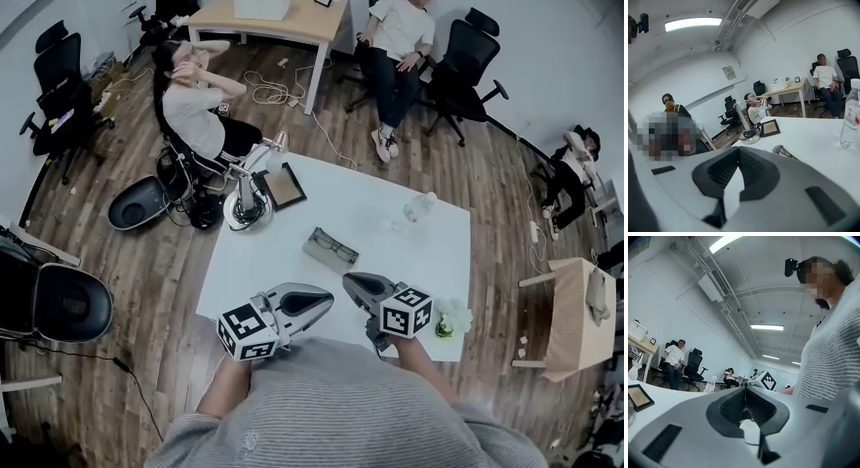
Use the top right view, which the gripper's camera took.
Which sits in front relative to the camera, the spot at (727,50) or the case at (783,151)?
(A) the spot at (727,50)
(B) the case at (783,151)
B

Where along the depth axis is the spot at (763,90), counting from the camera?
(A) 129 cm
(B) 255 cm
B

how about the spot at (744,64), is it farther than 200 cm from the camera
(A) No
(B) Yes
B

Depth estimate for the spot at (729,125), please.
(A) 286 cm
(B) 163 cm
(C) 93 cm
A

